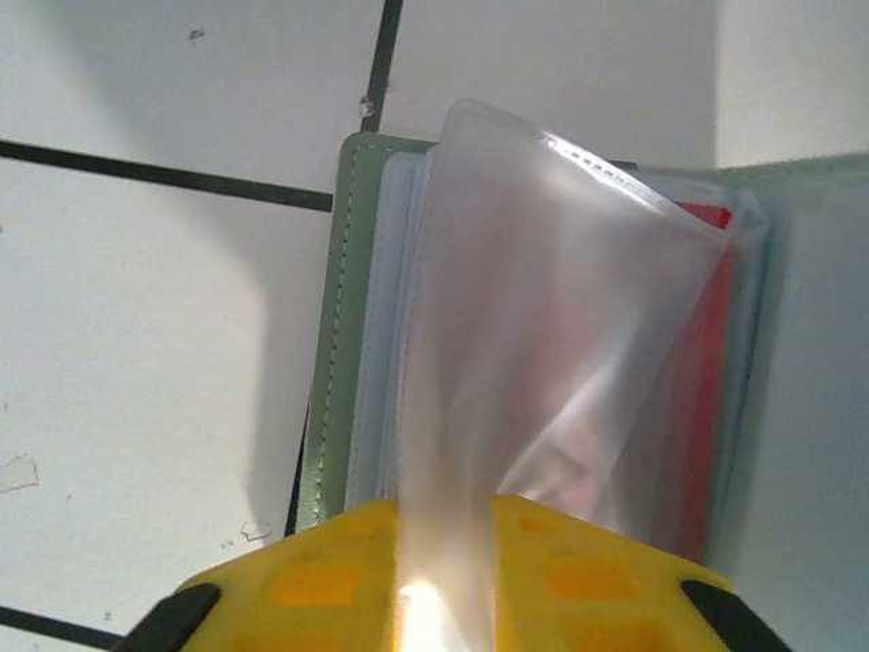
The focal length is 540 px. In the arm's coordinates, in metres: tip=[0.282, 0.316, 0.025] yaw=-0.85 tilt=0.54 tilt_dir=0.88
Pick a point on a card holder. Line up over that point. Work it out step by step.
Card holder: pixel (336, 340)
Going straight down, the gripper lands at: (449, 516)
Gap right in the picture ≈ -0.022 m
Gap up in the picture ≈ 0.034 m
Picture right, in the arm's axes = (cos(yaw), sin(yaw)) = (cos(-0.85), sin(-0.85)) = (0.660, -0.751)
Picture up, in the arm's axes = (-sin(yaw), cos(yaw)) = (0.751, 0.660)
Move = gap right × picture right + gap up × picture up = -0.022 × (0.660, -0.751) + 0.034 × (0.751, 0.660) = (0.011, 0.039) m
Target = tip + move = (0.282, 0.316) + (0.011, 0.039) = (0.293, 0.355) m
Distance to move = √(0.011² + 0.039²) = 0.041 m
Lined up already (within 0.02 m)? 0.041 ≥ 0.02, so no
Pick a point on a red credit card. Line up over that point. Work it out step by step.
Red credit card: pixel (704, 394)
Going straight down, the gripper lands at: (449, 516)
Gap right in the picture ≈ 0.050 m
Gap up in the picture ≈ 0.022 m
Picture right, in the arm's axes = (cos(yaw), sin(yaw)) = (cos(-0.85), sin(-0.85)) = (0.660, -0.751)
Picture up, in the arm's axes = (-sin(yaw), cos(yaw)) = (0.751, 0.660)
Move = gap right × picture right + gap up × picture up = 0.050 × (0.660, -0.751) + 0.022 × (0.751, 0.660) = (0.050, -0.023) m
Target = tip + move = (0.282, 0.316) + (0.050, -0.023) = (0.332, 0.293) m
Distance to move = √(0.050² + (-0.023)²) = 0.055 m
Lined up already (within 0.02 m)? 0.055 ≥ 0.02, so no
